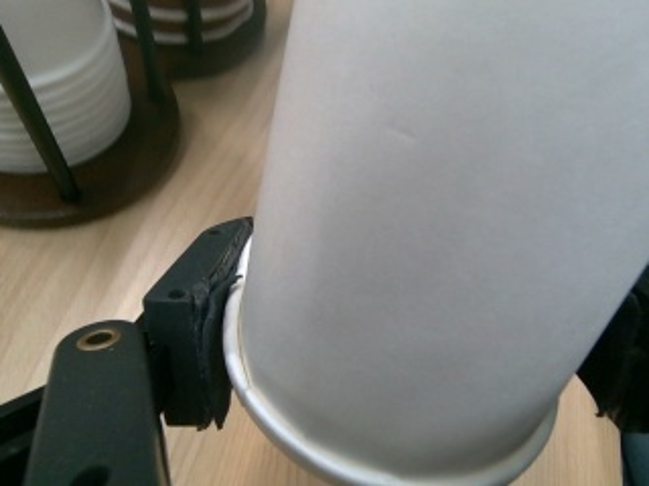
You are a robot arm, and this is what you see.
Of the spot at pixel 254,322 and the spot at pixel 351,59, the more distant from the viewpoint is the spot at pixel 254,322.
The vector from the spot at pixel 254,322 to the spot at pixel 311,250 has a length of 2.0 centimetres.
Of the spot at pixel 59,225 and the spot at pixel 311,250, the more distant from the viewpoint is the spot at pixel 59,225.
Relative to the camera, the spot at pixel 84,138 sits at a depth of 18.3 centimetres.
The depth of the spot at pixel 80,217 is 18.7 centimetres.
The spot at pixel 45,286 lies at roughly 17.8 centimetres from the camera.
